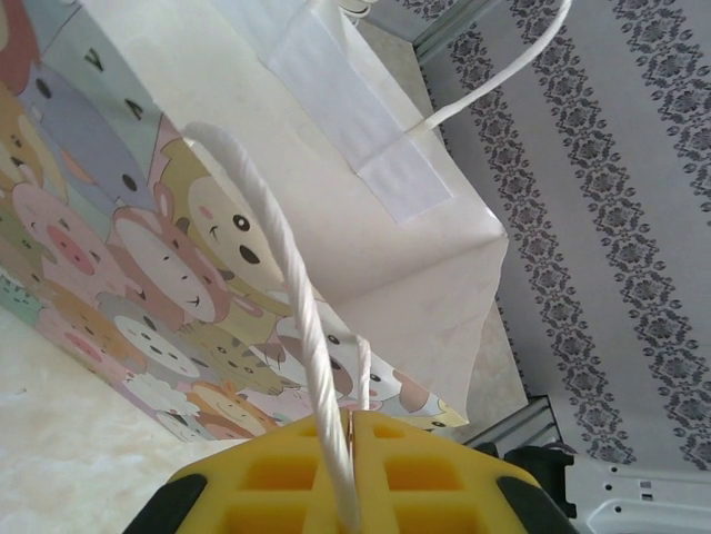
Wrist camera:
> Quick one: depth of the surface at (240,369)? Tell me briefly.
Around 19 cm.
> What distance separates the surface at (352,213) from the surface at (91,339)? Tell me briefly.
Around 18 cm, point to point.
> Is the surface at (81,68) at a shallower depth than the surface at (527,207)?
yes
> How far off is the surface at (693,191) from whoever took this picture? Answer in a sentence.
The depth is 61 cm.
> is the surface at (229,57) more distant from the lens than the surface at (91,339)
no
